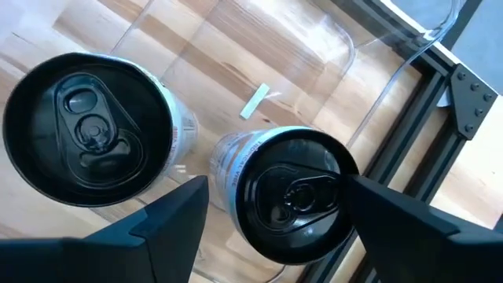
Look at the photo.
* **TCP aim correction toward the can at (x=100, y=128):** left: 6.6 centimetres, up: 2.9 centimetres
